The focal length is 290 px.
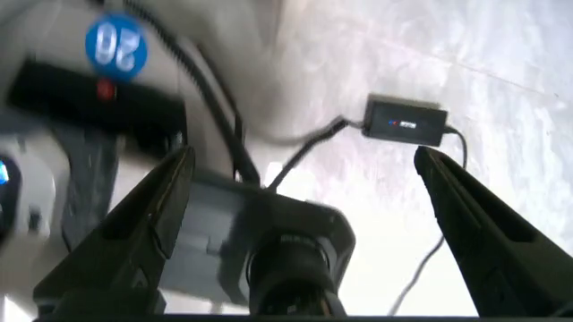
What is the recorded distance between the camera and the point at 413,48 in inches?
29.12

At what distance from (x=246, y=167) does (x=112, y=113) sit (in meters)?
0.252

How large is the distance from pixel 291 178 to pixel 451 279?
0.603 meters

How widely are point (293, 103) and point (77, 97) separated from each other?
0.454m

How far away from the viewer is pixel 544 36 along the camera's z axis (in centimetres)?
76.0

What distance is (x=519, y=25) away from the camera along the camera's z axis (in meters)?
0.748

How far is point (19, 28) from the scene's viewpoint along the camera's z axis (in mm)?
456

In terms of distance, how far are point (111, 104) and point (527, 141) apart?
1.049 m

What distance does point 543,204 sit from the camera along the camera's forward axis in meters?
0.885

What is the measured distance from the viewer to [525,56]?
30.27 inches

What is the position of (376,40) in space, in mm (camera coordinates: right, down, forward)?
(227, -302, 726)

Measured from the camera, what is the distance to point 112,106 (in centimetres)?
49.9

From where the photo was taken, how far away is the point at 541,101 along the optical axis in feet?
2.636

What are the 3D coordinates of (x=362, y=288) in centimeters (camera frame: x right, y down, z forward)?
(23.3, 38.6, 88.5)

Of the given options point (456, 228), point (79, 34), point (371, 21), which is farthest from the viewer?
point (371, 21)

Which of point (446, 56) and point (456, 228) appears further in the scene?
point (446, 56)

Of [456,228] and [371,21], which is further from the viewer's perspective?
[371,21]

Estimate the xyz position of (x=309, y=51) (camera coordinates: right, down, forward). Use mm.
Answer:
(59, -272, 720)

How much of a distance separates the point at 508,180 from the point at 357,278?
53.3cm

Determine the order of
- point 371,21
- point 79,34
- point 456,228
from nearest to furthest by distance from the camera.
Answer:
point 456,228, point 79,34, point 371,21

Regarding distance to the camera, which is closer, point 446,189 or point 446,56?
point 446,189

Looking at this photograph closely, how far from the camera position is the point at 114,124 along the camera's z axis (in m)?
0.505

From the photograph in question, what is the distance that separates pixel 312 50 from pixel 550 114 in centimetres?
69.8
